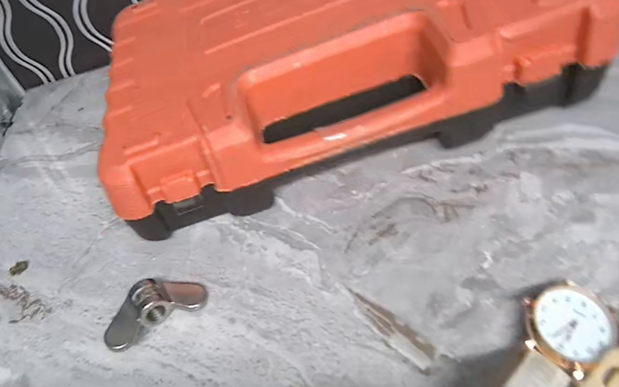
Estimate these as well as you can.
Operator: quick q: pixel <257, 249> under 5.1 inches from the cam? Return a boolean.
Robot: false
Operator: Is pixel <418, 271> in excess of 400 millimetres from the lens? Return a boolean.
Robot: false
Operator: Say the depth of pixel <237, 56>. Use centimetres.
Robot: about 29.0 centimetres
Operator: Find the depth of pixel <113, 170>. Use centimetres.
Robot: about 24.9 centimetres
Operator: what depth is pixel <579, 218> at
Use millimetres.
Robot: about 242 millimetres
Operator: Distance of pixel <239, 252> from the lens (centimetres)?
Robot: about 26.8 centimetres
